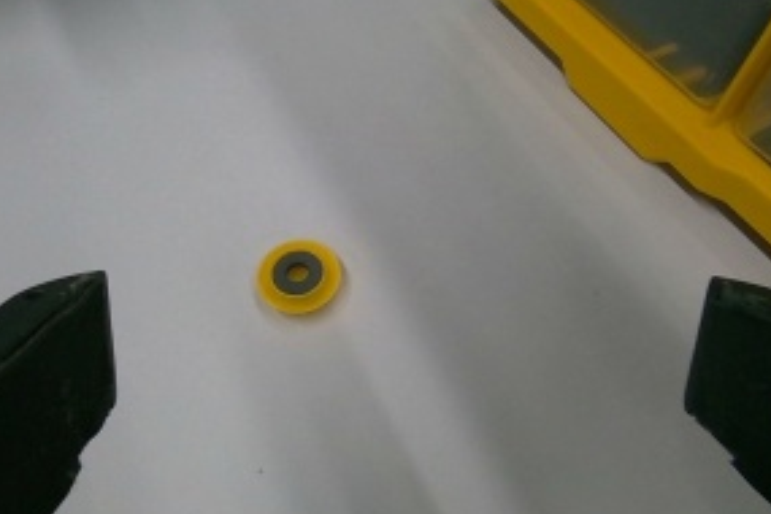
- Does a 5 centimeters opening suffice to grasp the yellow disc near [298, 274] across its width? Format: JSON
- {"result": true}
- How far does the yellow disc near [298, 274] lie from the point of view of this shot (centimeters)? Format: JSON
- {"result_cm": 21}
